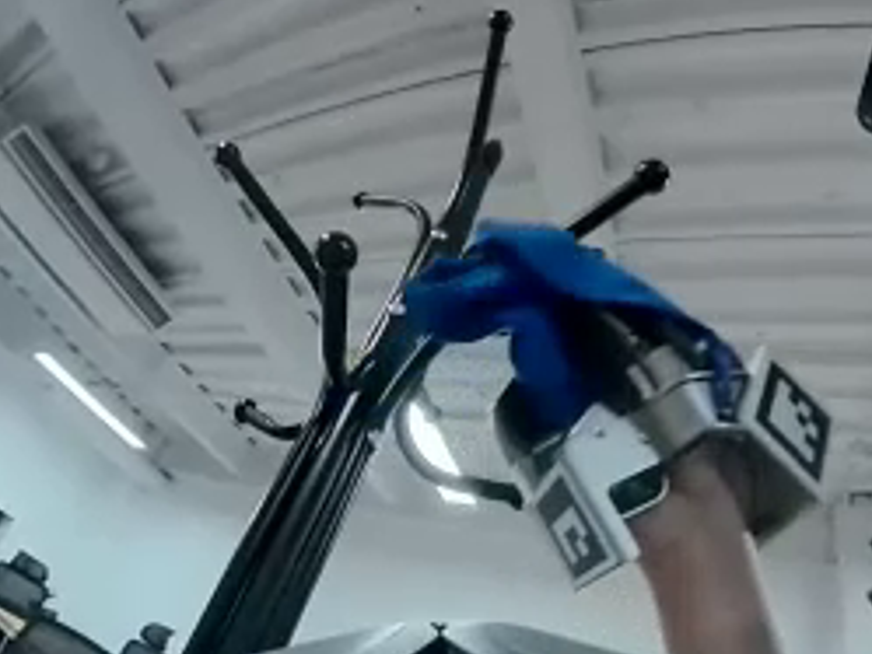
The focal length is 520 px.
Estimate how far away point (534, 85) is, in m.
1.43
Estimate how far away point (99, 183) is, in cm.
272.2
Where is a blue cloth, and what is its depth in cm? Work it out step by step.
Pixel: (527, 278)
Endpoints: (526, 393), (621, 267)
Size in the image = sqrt((621 - 526)^2 + (393 - 267)^2) = 158 px
Actual size ≈ 9.0 cm
Depth = focal length * actual size / size in the image = 520 * 9.0 / 158 = 29.6 cm
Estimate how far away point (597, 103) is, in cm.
165.0
